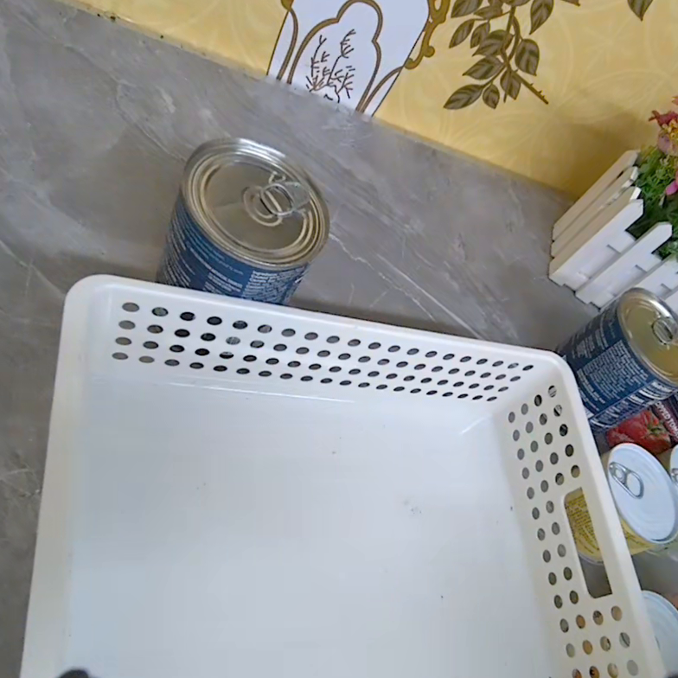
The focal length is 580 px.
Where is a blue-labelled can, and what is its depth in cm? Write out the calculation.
Location: (248, 221)
Edges: (176, 204), (325, 242)
Span in the image = sqrt((325 - 176)^2 + (242 - 204)^2) = 154 px
Real span: about 8.5 cm
Distance from the camera = focal length * real span / span in the image = 580 * 8.5 / 154 = 32.0 cm
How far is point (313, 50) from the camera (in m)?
0.570
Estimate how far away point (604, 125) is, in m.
0.687
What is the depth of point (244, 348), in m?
0.358
